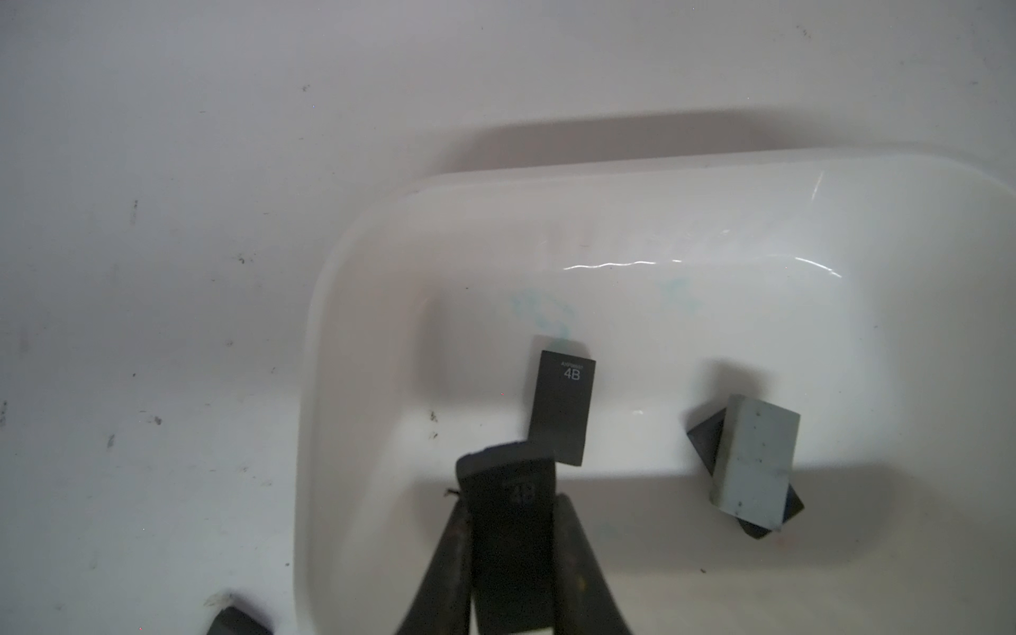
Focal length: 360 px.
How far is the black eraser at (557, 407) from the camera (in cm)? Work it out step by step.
Real size: about 2.5 cm
Opposite edges: (533, 403), (588, 412)
Size in pixels = sqrt((588 - 533)^2 + (412 - 403)^2) = 56 px
Distance from the camera = focal length * real size / size in pixels = 360 * 2.5 / 56 = 16.1 cm
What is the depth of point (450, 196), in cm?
12.7
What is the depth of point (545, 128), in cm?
19.9
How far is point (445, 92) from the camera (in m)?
0.207
